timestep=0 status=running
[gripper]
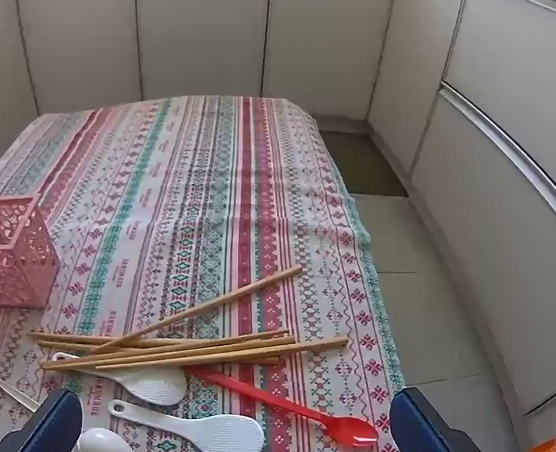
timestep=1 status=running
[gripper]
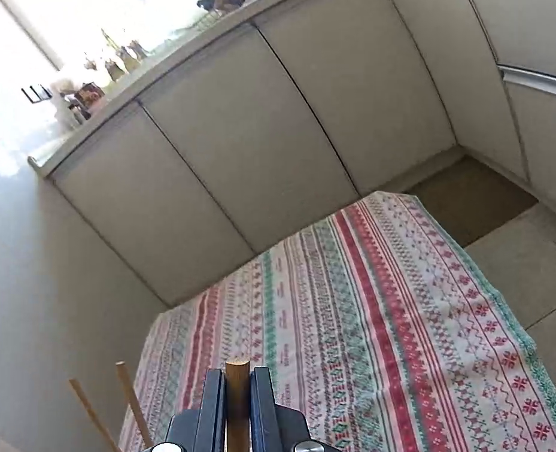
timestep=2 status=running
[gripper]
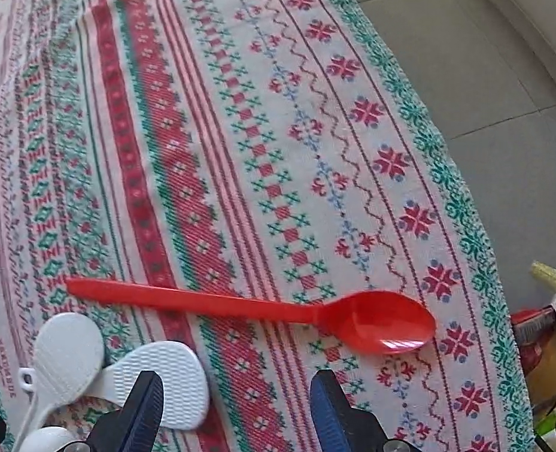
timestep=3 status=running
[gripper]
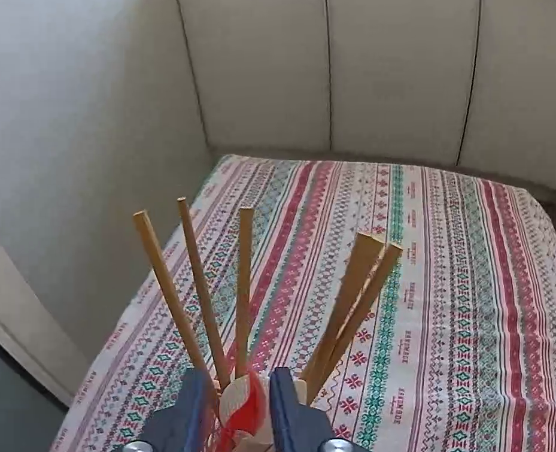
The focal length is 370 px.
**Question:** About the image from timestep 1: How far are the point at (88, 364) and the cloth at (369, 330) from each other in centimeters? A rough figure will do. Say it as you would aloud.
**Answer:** seventy-four centimetres

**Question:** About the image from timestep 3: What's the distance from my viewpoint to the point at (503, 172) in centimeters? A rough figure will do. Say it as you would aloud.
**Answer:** one hundred two centimetres

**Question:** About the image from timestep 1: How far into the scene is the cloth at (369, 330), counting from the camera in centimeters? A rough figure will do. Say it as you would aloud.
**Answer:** forty-five centimetres

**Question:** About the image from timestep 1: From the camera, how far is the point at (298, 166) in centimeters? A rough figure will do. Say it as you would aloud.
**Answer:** one hundred fourteen centimetres

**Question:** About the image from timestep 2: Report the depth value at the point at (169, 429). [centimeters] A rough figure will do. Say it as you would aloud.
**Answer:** sixteen centimetres

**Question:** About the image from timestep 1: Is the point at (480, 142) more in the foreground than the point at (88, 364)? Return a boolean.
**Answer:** false

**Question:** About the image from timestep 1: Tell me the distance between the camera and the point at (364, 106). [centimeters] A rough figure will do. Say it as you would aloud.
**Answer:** one hundred seven centimetres

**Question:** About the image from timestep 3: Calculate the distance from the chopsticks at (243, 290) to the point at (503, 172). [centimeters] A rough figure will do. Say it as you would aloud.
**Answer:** one hundred thirteen centimetres

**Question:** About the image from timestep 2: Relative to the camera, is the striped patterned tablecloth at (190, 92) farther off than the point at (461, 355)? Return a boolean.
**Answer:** true

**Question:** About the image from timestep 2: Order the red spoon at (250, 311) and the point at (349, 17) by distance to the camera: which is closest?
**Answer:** the red spoon at (250, 311)

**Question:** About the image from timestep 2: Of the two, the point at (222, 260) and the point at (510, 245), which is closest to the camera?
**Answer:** the point at (222, 260)

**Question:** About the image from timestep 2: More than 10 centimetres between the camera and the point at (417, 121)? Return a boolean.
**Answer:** true

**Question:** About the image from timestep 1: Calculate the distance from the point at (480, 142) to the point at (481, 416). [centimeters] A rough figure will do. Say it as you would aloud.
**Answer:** ninety-three centimetres

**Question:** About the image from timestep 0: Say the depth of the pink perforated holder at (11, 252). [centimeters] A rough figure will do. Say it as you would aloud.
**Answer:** twenty-seven centimetres

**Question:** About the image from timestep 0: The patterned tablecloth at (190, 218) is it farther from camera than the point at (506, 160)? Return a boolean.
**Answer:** false

